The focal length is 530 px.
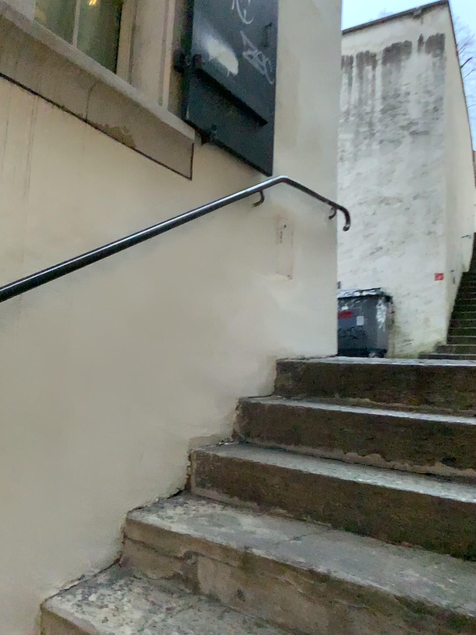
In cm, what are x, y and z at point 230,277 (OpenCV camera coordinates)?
(-3, -14, 228)

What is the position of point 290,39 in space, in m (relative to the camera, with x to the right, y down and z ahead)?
(0.27, -1.39, 2.72)

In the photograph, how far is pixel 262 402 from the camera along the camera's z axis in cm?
217

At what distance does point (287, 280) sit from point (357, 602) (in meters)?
1.68

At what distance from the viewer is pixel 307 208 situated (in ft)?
9.25

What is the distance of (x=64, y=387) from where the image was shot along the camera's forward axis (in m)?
1.52

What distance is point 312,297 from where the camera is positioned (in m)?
2.91

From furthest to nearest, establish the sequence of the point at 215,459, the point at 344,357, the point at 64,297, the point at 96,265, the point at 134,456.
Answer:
the point at 344,357 > the point at 215,459 > the point at 134,456 > the point at 96,265 > the point at 64,297

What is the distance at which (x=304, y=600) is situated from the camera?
1.27 m

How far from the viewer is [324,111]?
3.13 metres

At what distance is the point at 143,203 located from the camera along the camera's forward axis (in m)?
1.87

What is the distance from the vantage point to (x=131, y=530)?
64.4 inches

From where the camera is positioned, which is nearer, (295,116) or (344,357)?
(344,357)

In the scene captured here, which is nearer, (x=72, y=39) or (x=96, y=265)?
(x=96, y=265)

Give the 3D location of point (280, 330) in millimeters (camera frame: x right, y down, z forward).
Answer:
(209, 94, 2576)

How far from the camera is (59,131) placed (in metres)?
1.55

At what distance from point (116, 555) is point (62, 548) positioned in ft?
0.72

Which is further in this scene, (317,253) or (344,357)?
(317,253)

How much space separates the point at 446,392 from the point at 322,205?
52.5 inches

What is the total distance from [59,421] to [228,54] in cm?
157

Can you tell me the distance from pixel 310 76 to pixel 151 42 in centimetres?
124

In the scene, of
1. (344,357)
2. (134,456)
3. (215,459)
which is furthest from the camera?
(344,357)

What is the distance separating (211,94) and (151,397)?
1220 mm
